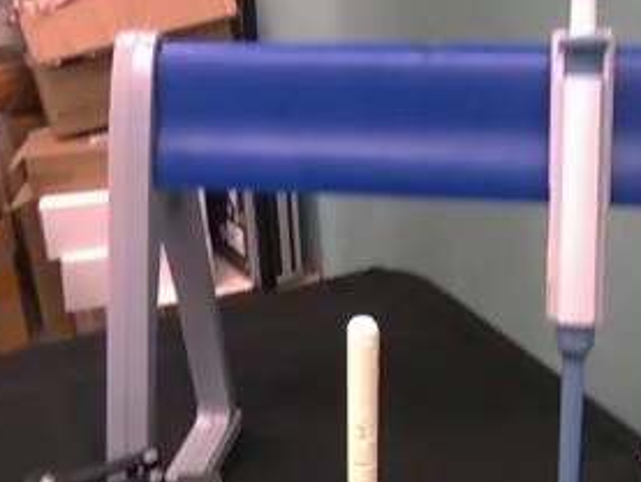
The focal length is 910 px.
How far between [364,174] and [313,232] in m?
1.393

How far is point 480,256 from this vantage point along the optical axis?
124.2 cm

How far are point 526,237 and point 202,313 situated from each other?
2.183 ft

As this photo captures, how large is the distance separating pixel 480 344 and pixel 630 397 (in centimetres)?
38.3

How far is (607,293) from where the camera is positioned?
100.1 cm

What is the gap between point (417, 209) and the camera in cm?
138.4

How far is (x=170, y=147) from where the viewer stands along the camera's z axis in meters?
0.431

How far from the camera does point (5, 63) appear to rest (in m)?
1.985

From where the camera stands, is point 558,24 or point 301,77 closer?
point 301,77

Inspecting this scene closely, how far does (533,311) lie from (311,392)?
571 mm

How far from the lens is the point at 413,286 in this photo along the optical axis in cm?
79.7

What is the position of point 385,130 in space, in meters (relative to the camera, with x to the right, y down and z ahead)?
(0.029, -0.050, 0.410)

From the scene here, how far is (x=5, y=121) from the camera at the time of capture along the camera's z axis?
208.8 centimetres

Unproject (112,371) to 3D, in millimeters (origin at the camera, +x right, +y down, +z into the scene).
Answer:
(-101, 63, 442)

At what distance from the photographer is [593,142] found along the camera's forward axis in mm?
364

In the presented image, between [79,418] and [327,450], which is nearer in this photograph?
[327,450]

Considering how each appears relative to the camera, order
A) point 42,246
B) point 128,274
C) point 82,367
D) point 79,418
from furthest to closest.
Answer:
point 42,246 → point 82,367 → point 79,418 → point 128,274

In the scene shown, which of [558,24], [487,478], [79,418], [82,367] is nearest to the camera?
[487,478]

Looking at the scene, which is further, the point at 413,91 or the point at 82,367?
the point at 82,367

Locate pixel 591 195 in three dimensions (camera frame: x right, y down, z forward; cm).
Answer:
(10.9, -1.8, 36.9)

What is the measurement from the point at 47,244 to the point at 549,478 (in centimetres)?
131.1

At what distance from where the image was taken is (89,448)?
1.952ft

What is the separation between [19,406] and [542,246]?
664 mm
